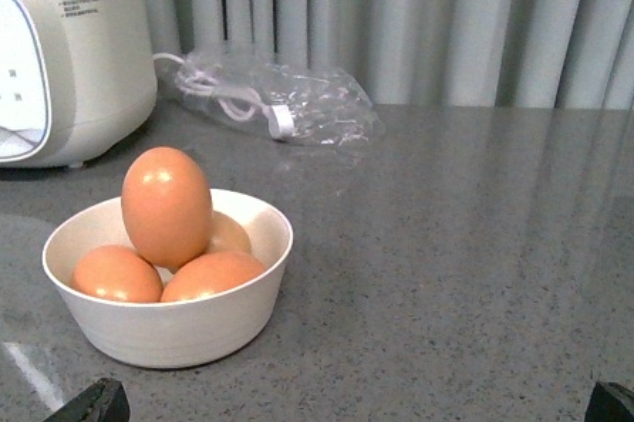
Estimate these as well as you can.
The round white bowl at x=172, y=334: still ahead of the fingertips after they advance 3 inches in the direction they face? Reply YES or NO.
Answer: YES.
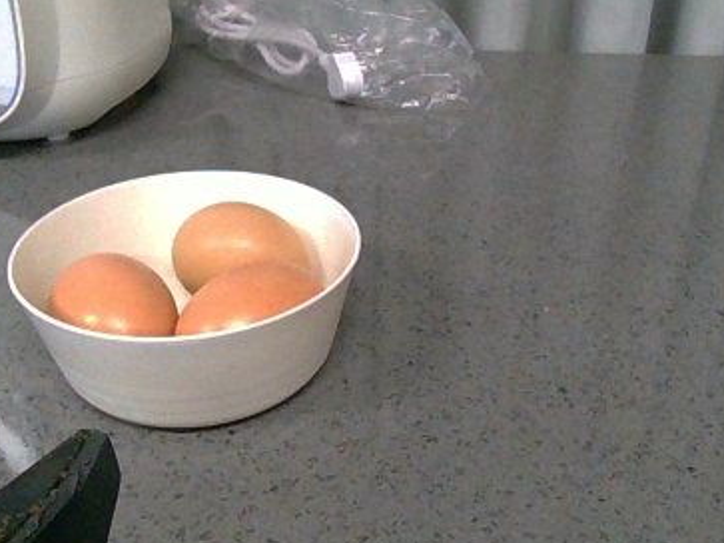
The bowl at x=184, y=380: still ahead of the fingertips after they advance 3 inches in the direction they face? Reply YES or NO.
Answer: YES.
